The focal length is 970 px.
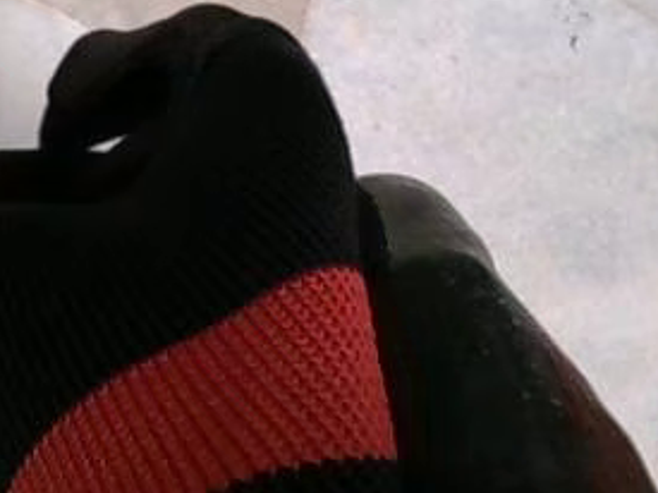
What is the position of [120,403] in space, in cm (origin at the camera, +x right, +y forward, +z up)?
(-1.3, 6.0, -1.0)

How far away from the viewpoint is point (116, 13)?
0.603m

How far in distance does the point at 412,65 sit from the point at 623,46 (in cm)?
16.3

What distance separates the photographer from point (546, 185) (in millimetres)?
700

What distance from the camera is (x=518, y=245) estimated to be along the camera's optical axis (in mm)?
691

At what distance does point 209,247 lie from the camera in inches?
2.52

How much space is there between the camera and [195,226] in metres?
0.065

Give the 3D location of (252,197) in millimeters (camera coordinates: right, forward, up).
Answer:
(-5, 67, 4)

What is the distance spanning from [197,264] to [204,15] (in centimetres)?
4.2

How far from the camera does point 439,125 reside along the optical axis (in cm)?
67.6

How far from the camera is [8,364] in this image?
2.54 inches

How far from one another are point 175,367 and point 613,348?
2.250 feet

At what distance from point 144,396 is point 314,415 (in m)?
0.010

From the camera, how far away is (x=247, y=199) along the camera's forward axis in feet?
0.218

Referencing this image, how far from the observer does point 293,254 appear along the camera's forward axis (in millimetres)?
64

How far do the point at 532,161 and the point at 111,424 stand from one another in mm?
660

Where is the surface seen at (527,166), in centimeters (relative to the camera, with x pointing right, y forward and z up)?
(13.6, 69.6, 5.8)
